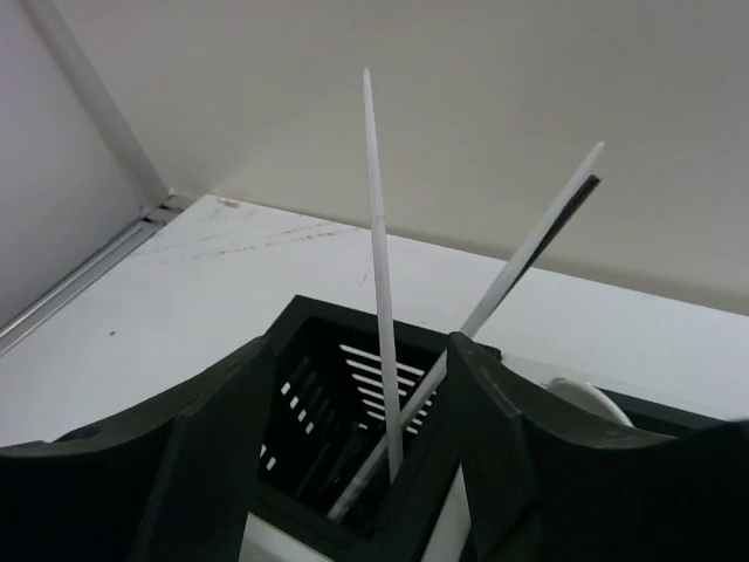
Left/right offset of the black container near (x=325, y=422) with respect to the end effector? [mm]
left by 23 mm
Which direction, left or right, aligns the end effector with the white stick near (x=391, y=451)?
right
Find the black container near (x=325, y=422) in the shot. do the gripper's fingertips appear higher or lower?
higher
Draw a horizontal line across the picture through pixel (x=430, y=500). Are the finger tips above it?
yes
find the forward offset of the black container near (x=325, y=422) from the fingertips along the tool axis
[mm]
26 mm
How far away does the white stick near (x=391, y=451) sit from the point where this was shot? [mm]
181 mm
